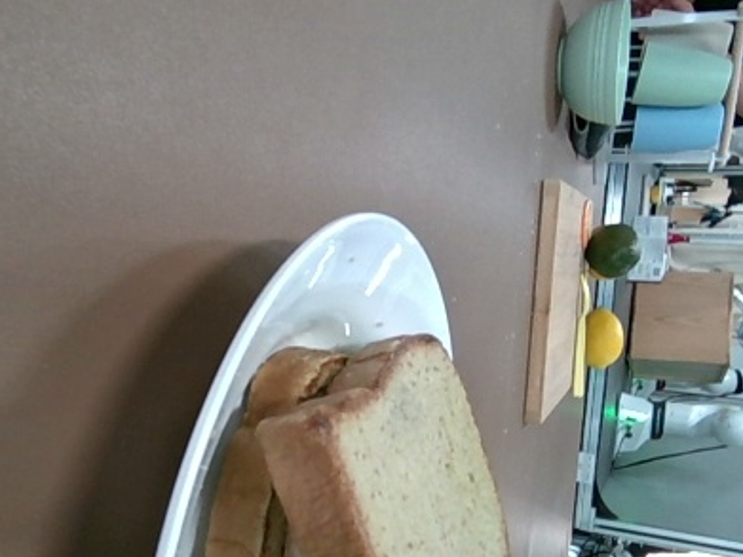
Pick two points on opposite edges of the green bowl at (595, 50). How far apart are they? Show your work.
Real span ≈ 10.2 cm
Edge pixels: (589, 119), (596, 7)
Span in the image = √((596 - 589)² + (119 - 7)²) = 112 px
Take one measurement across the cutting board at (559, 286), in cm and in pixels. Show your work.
Real span ≈ 23.9 cm
Edge pixels: (549, 415), (567, 185)
Span in the image = √((567 - 549)² + (415 - 185)²) = 231 px
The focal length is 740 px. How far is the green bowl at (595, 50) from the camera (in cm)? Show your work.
Distance = focal length · real span / span in the image = 740 · 10.2 / 112 = 67.4 cm
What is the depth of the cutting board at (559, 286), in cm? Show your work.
Distance = focal length · real span / span in the image = 740 · 23.9 / 231 = 76.6 cm
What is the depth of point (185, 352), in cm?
19.7
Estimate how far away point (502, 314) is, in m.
0.58
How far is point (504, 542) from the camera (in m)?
0.28
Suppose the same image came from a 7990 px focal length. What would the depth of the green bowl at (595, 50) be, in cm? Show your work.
Distance = focal length · real span / span in the image = 7990 · 10.2 / 112 = 727.7 cm
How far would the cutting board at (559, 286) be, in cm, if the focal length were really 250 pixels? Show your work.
Distance = focal length · real span / span in the image = 250 · 23.9 / 231 = 25.9 cm
